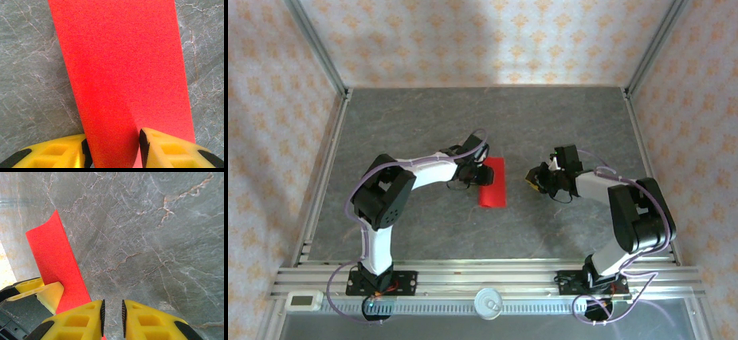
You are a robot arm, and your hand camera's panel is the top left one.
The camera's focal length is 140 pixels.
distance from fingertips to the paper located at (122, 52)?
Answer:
approx 5.5cm
